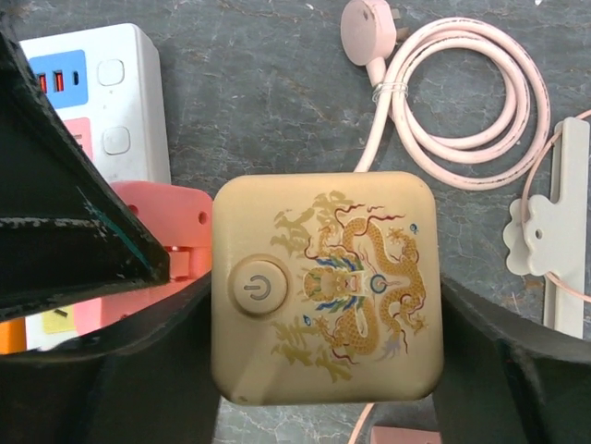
Now find how far the beige cube at (347, 277) is from the surface at (433, 304). No need to be exact.
2 centimetres.
what's the real distance the surface at (80, 346) to the surface at (102, 285)
No need to be exact.
6 centimetres.
whats closer to the camera the surface at (102, 285) or the surface at (433, 304)
The surface at (433, 304).
How much distance separates the camera from the surface at (100, 240)? No need to be exact.
13 centimetres.
Say which is more distant from the camera: the surface at (517, 72) or the beige cube at (347, 277).
The surface at (517, 72).
what's the real distance the surface at (517, 72) to the surface at (440, 222)
No need to be exact.
10 centimetres.
distance the surface at (348, 280) and the surface at (100, 240)
No need to be exact.
8 centimetres.
